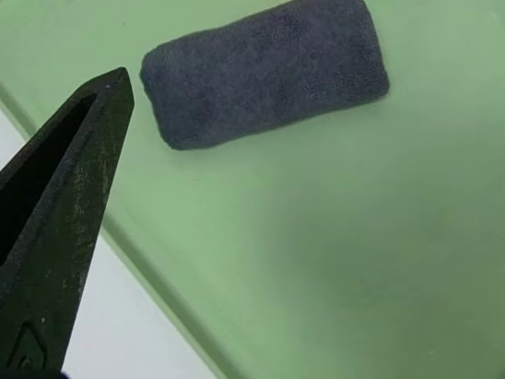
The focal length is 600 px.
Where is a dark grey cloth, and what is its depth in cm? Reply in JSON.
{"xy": [287, 65], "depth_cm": 28.5}
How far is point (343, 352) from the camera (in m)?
0.26
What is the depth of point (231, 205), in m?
0.30
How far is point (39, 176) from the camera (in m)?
0.09
